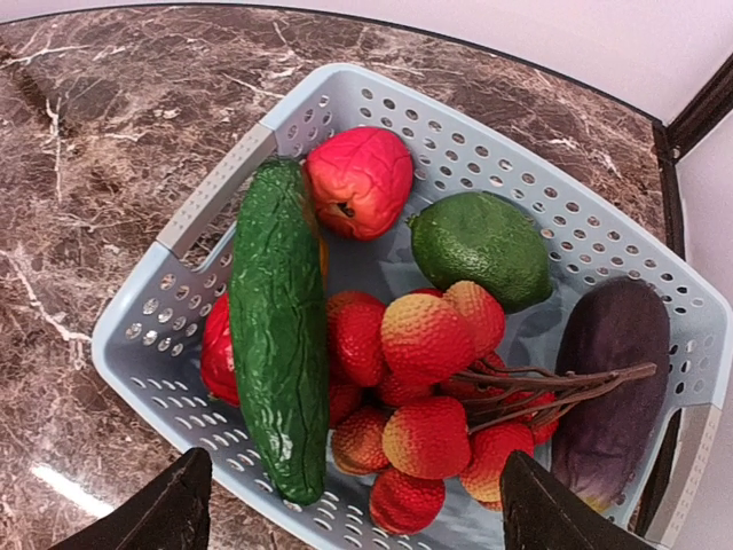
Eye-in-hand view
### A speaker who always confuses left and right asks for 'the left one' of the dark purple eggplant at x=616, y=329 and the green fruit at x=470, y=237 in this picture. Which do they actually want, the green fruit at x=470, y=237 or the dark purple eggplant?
The dark purple eggplant

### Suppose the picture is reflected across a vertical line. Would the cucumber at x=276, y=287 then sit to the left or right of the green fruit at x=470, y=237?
Right

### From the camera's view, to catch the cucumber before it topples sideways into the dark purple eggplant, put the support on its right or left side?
Right

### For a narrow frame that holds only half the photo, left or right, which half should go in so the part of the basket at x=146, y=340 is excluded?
Right

